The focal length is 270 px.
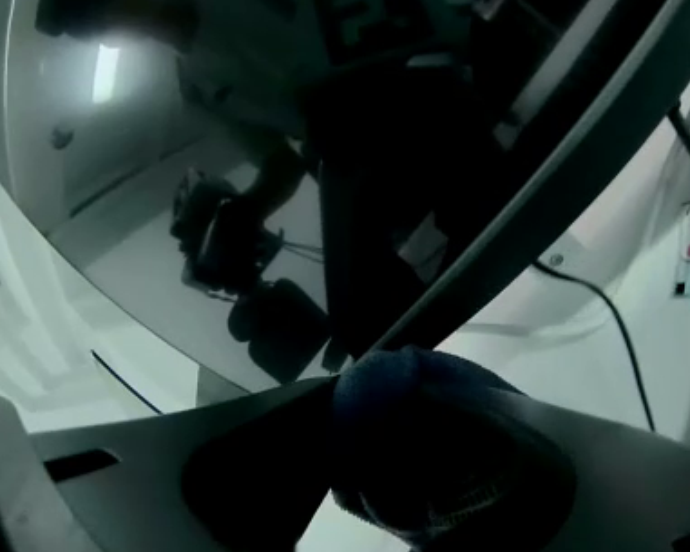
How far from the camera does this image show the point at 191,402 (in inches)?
39.49

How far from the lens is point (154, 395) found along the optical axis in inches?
41.53

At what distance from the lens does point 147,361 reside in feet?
3.33

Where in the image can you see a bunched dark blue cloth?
(431, 467)

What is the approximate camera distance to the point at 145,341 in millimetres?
1056

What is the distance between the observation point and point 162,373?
39.95 inches
